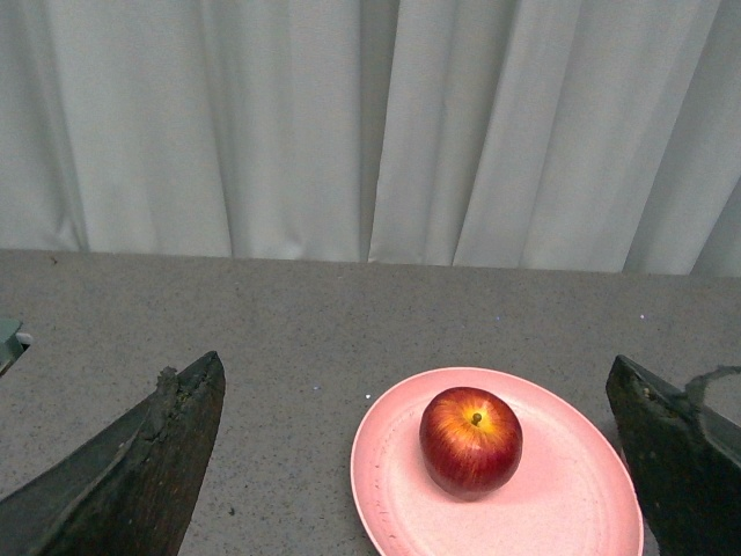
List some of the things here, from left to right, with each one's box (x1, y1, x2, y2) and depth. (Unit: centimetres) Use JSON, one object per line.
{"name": "white curtain", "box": [0, 0, 741, 276], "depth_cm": 59.2}
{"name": "pink plate", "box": [351, 367, 644, 556], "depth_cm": 37.7}
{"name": "red apple", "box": [419, 387, 523, 500], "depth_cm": 33.9}

